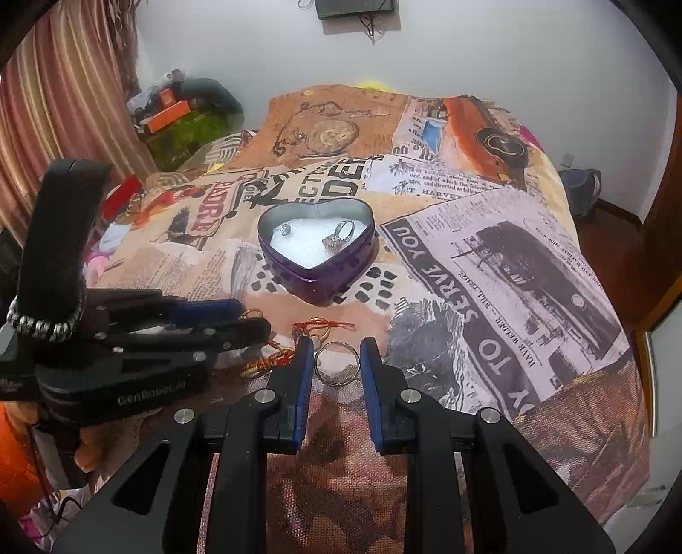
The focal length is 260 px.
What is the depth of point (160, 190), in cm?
81.7
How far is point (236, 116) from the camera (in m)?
1.472
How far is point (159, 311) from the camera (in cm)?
14.4
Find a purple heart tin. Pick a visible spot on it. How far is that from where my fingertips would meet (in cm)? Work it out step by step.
Where the fingertips would meet: pixel (334, 354), depth ≈ 12.9 cm
Purple heart tin: pixel (316, 285), depth ≈ 18.3 cm
Ahead = object depth − fingertip depth = 18.3 − 12.9 = 5.4 cm
Right of the fingertips ≈ -1.2 cm
Down from the fingertips ≈ -3.4 cm
Distance = √(ahead² + right² + down²) = √(5.4² + (-1.2)² + (-3.4)²) = 6.5 cm
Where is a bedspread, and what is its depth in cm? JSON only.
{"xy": [337, 497], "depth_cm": 9.5}
